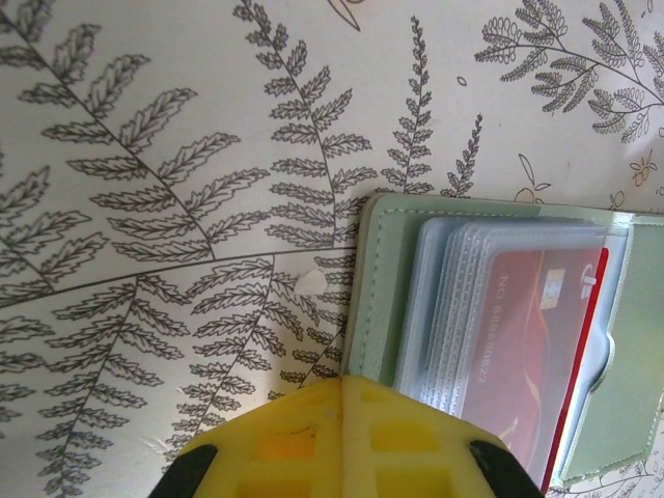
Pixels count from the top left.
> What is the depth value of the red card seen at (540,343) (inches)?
approximately 4in
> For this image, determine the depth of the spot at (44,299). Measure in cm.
approximately 6cm
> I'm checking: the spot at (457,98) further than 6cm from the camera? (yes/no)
yes
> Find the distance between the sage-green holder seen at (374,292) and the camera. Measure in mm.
approximately 89mm
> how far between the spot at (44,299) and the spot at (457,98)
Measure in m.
approximately 0.09m
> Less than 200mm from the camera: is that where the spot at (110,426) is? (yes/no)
yes
